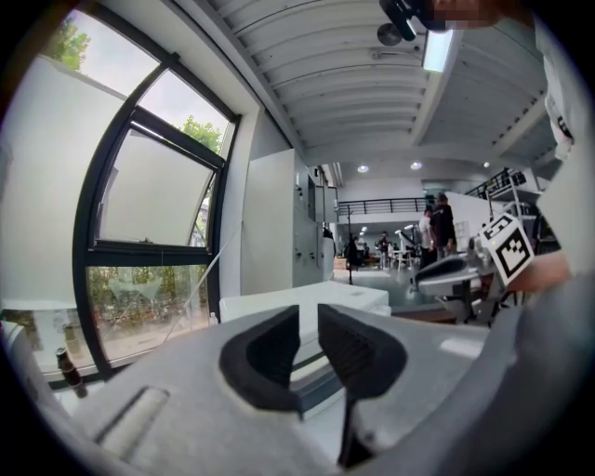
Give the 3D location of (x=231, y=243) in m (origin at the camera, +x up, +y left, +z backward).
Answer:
(-0.049, 0.551, -0.984)

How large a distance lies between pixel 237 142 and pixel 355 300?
1.517 m

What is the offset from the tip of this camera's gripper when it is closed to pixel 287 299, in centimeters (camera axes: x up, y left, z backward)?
(-11.4, 5.2, -24.3)

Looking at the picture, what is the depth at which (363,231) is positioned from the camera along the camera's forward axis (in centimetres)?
664.6

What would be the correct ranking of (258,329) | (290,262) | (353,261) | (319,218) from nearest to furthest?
(258,329)
(290,262)
(319,218)
(353,261)

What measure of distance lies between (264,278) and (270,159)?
84.8 centimetres

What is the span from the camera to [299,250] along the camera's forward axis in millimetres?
934

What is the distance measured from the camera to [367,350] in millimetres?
47

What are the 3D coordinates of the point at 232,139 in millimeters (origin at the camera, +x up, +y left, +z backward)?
(933, 690, -1115)

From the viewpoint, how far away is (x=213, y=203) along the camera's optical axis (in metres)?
1.019

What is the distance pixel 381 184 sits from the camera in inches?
239.95

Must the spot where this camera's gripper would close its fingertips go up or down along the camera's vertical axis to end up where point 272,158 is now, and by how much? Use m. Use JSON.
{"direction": "up", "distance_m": 0.629}

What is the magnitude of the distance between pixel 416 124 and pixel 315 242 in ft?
7.032

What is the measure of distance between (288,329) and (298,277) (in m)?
0.834

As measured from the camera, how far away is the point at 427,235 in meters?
2.102

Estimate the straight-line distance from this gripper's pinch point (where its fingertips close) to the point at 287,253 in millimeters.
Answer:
727

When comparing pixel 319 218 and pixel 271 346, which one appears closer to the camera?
pixel 271 346

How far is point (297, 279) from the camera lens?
0.867 meters

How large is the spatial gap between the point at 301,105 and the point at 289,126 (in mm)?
314

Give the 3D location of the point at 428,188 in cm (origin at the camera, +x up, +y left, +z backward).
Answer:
(236.9, -603.9, -537.8)

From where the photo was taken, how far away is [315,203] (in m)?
1.392

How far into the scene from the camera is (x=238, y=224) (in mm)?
967

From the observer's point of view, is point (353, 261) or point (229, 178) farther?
point (353, 261)

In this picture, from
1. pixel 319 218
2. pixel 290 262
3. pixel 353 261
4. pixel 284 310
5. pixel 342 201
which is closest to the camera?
pixel 284 310

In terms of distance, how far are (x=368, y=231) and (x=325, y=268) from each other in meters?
5.731

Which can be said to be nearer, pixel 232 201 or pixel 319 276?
pixel 232 201

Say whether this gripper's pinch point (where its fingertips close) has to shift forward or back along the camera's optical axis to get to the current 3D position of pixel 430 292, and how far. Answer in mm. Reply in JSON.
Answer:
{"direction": "forward", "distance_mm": 61}
